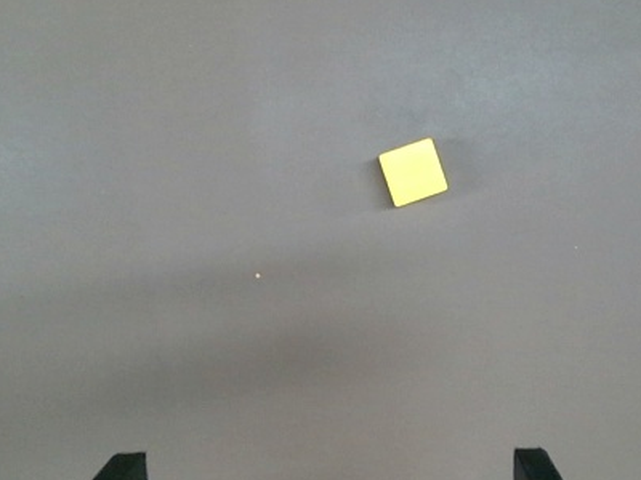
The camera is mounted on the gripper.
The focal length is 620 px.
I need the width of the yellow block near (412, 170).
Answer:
approx. 0.047 meters
